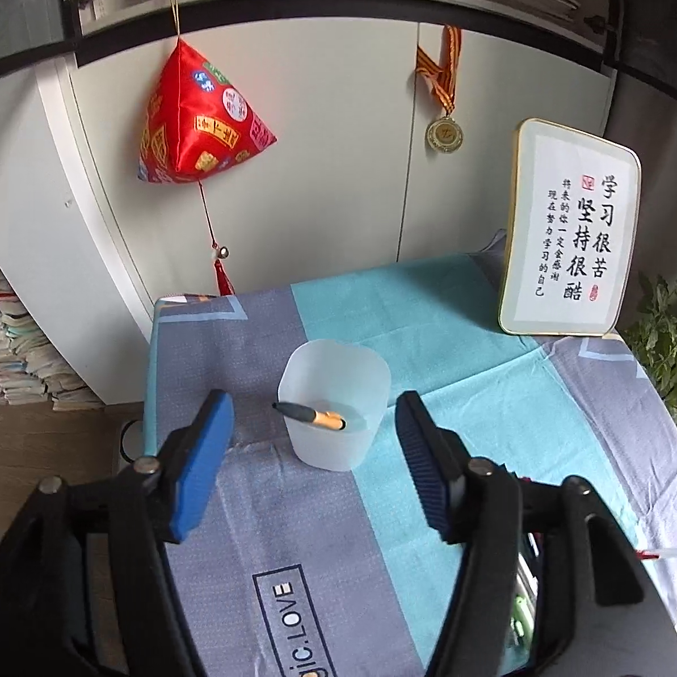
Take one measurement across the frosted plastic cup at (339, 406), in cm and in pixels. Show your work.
Real size ≈ 6.9 cm
Edge pixels: (277, 395), (384, 415)
Apparent size = sqrt((384 - 277)^2 + (415 - 395)^2) = 109 px
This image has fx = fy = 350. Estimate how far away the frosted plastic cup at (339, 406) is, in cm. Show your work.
Depth = focal length * real size / apparent size = 350 * 6.9 / 109 = 22.2 cm
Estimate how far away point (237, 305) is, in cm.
40.2
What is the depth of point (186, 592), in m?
0.19
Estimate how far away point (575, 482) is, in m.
0.06
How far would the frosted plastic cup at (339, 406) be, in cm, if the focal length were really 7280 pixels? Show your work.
Depth = focal length * real size / apparent size = 7280 * 6.9 / 109 = 460.8 cm
